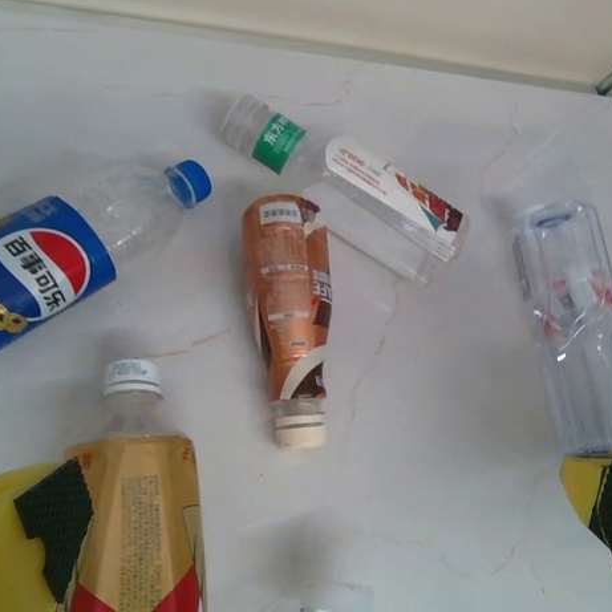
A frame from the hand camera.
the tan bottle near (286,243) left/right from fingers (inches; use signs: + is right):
-1.3
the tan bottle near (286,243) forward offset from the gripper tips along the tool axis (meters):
0.250
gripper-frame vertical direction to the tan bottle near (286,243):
down
